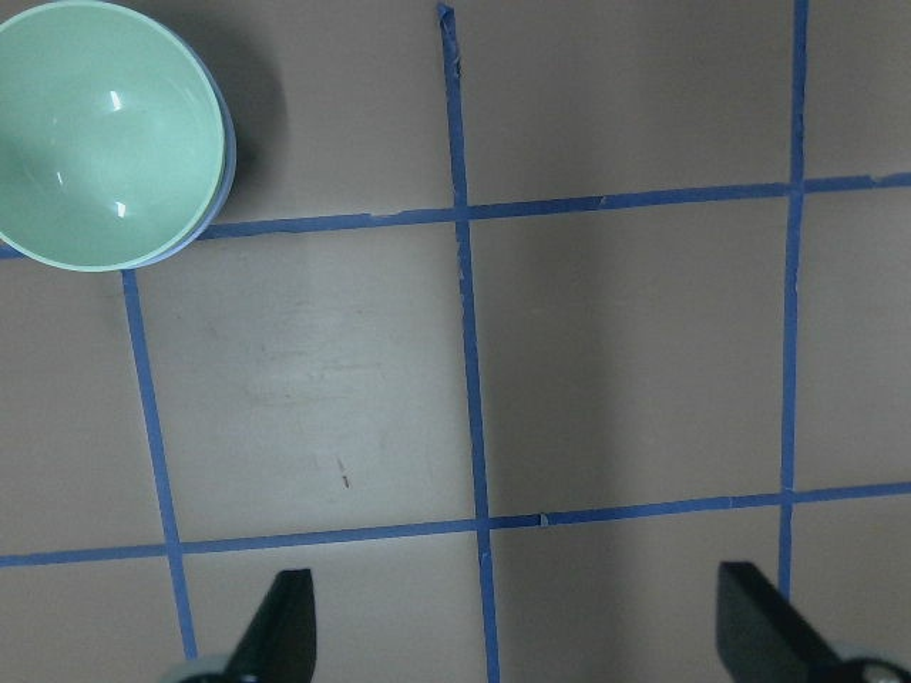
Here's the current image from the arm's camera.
Prompt: How do I reposition the tool tip sideways and up or down so it's aimed at the green bowl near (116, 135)?
Options: 241 millimetres right, 163 millimetres up | 241 millimetres right, 163 millimetres down | 241 millimetres left, 163 millimetres down | 241 millimetres left, 163 millimetres up
Response: 241 millimetres left, 163 millimetres up

Prompt: What's the camera depth reading for the green bowl?
Options: 435 millimetres | 680 millimetres
Response: 435 millimetres

